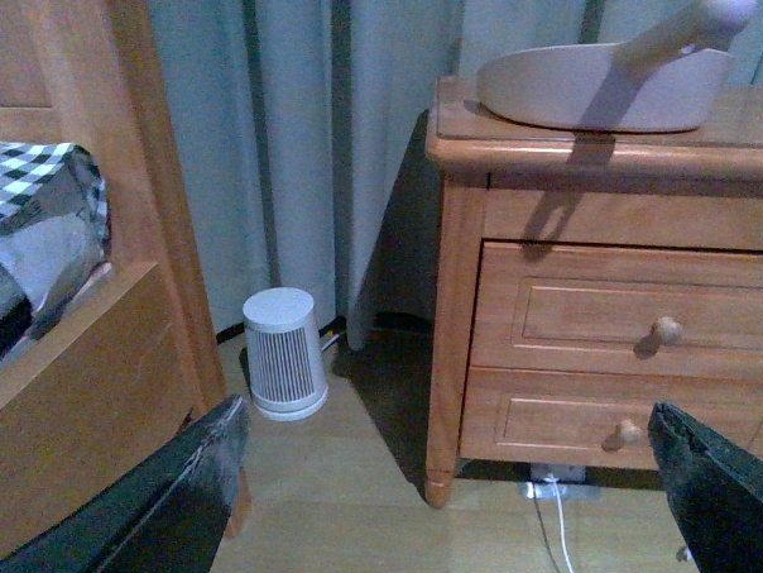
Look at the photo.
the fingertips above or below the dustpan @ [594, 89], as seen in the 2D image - below
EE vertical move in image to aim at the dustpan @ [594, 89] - up
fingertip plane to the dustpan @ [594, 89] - 339 mm
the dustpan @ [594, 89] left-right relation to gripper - right
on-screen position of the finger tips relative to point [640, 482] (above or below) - above
